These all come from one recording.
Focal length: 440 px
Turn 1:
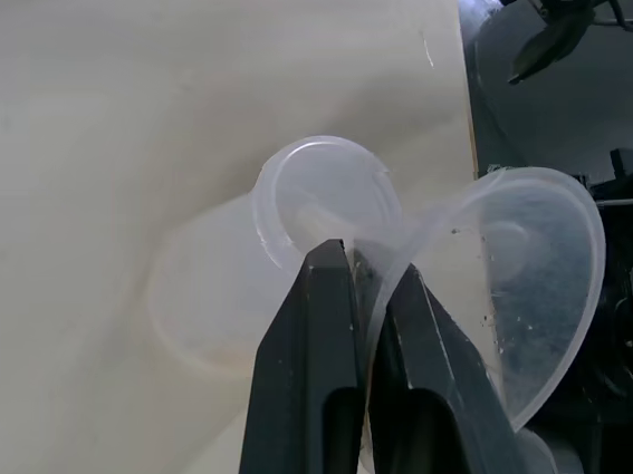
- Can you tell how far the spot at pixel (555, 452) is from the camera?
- The camera is 39.9 centimetres from the spot at pixel (555, 452).
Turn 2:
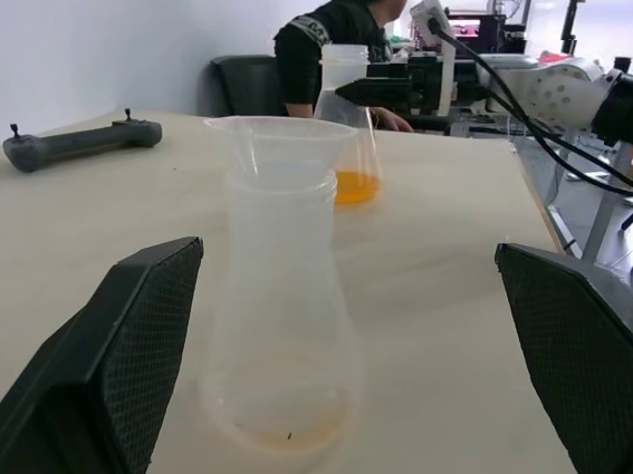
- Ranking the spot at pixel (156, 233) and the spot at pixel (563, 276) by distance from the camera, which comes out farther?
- That would be the spot at pixel (156, 233).
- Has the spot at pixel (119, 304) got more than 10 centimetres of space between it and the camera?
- Nope
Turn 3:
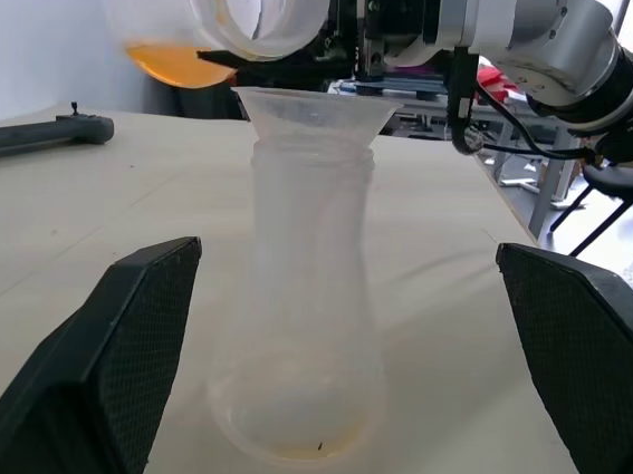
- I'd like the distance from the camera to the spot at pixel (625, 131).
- Somewhere near 30.7 centimetres.
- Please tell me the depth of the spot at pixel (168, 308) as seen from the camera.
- 8.0 centimetres, roughly.
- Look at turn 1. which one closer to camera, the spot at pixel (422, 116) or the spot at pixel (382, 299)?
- Going with the spot at pixel (382, 299).
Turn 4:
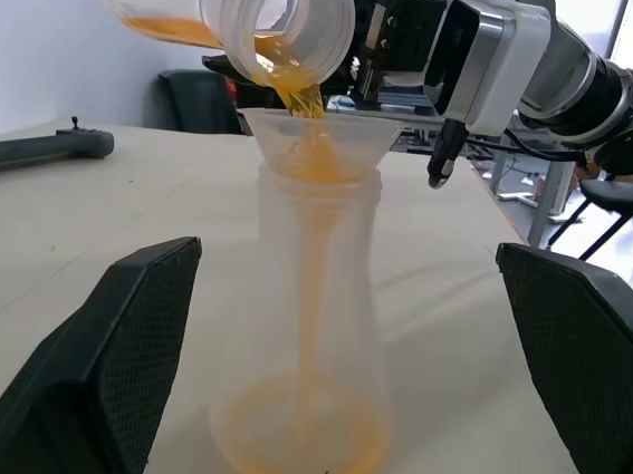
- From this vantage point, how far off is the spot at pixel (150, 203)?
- 48.6 centimetres from the camera.
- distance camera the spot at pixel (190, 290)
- It's 9.6 centimetres away.
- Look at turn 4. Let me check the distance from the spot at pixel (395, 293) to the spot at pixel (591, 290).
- Straight line: 27.5 centimetres.
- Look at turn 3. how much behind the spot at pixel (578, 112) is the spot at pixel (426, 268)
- About 7.0 centimetres further away.
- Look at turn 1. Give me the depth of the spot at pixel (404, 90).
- Around 34.0 centimetres.
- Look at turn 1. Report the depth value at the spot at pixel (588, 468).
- Estimated at 39.9 centimetres.
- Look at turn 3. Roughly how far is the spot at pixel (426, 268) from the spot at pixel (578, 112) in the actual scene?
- Best guess: 15.9 centimetres.
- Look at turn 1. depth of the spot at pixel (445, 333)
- Close to 6.6 centimetres.
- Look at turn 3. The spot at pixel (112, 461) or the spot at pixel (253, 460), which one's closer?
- The spot at pixel (112, 461) is closer.
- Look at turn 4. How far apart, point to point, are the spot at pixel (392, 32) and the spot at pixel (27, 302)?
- Looks like 28.5 centimetres.
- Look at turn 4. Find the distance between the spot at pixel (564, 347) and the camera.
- Estimated at 7.5 centimetres.
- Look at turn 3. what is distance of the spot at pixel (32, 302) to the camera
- The camera is 28.4 centimetres from the spot at pixel (32, 302).
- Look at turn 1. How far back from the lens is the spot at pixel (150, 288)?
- 21.9 centimetres, roughly.
